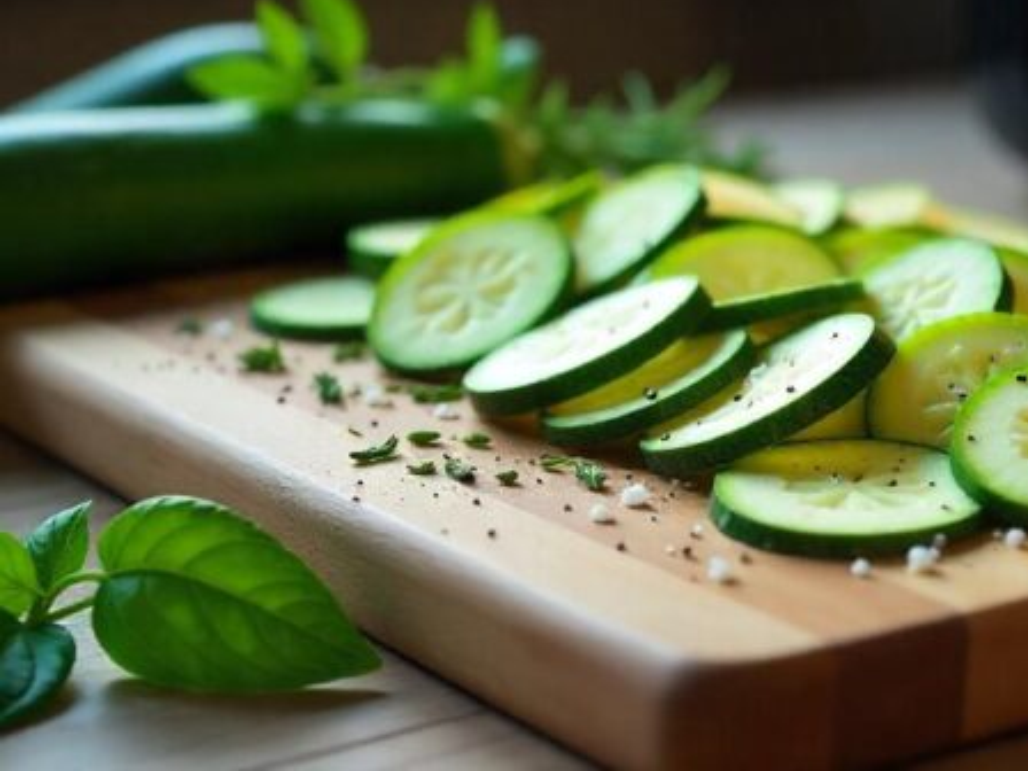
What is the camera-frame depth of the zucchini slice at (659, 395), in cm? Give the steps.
Opposite edges: (555, 443), (753, 343)
Actual span across the view: about 4.7 cm
Span in the image = sqrt((753 - 555)^2 + (443 - 343)^2) = 222 px
Focal length: about 4080 px
Depth = focal length * actual span / span in the image = 4080 * 4.7 / 222 = 86.4 cm
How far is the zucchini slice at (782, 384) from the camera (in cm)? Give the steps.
Opposite edges: (653, 470), (882, 329)
Actual span across the view: about 5.6 cm
Span in the image = sqrt((882 - 653)^2 + (470 - 329)^2) = 269 px
Depth = focal length * actual span / span in the image = 4080 * 5.6 / 269 = 84.9 cm
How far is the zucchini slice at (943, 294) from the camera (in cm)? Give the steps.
Opposite edges: (866, 307), (1003, 266)
Actual span across the view: about 3.2 cm
Span in the image = sqrt((1003 - 866)^2 + (307 - 266)^2) = 143 px
Depth = focal length * actual span / span in the image = 4080 * 3.2 / 143 = 91.3 cm
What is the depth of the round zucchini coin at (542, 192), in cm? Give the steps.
Opposite edges: (479, 209), (601, 185)
Actual span across the view: about 3.1 cm
Span in the image = sqrt((601 - 479)^2 + (209 - 185)^2) = 124 px
Depth = focal length * actual span / span in the image = 4080 * 3.1 / 124 = 102.0 cm
